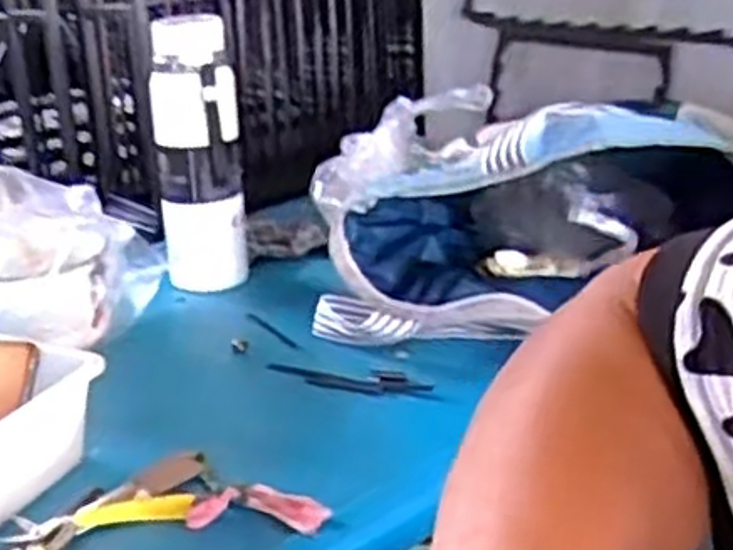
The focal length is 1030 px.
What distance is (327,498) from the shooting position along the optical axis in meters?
0.679

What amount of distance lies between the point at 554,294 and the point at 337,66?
1053 mm

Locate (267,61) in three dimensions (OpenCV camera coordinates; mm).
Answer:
(-165, -356, 1711)

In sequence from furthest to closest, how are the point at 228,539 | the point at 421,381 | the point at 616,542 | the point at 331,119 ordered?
the point at 331,119, the point at 421,381, the point at 228,539, the point at 616,542

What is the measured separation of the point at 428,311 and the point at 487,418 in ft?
1.907

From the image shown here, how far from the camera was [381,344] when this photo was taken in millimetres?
916

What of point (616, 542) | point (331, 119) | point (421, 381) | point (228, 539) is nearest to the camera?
point (616, 542)

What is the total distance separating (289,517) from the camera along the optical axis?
66.4 cm

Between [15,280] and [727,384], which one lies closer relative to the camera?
[727,384]

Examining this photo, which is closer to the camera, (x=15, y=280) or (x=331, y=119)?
(x=15, y=280)

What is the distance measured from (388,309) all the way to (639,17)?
1.506 feet

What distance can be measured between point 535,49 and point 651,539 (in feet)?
3.218

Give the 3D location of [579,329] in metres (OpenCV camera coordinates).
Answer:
(0.065, 0.017, 0.340)

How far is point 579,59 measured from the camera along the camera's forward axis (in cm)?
120.9

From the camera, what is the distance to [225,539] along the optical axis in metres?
0.644

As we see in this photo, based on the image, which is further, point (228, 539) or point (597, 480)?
point (228, 539)

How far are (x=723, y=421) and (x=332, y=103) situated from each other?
5.422 ft

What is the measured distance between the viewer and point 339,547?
24.77 inches

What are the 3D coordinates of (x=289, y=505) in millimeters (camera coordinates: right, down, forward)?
(-51, 149, 669)

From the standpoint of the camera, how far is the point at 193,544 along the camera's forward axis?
0.637m

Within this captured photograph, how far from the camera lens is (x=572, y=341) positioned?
33.7 cm

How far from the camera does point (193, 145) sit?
41.45 inches

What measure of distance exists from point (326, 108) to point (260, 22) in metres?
0.313
